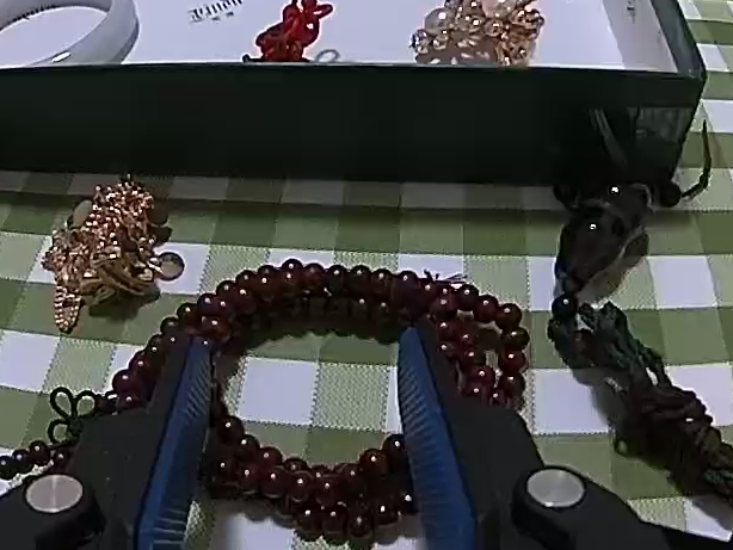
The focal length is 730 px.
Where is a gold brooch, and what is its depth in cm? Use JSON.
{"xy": [105, 252], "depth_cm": 15.1}
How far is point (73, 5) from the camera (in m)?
0.255
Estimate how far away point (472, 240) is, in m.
0.162
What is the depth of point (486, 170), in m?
0.169
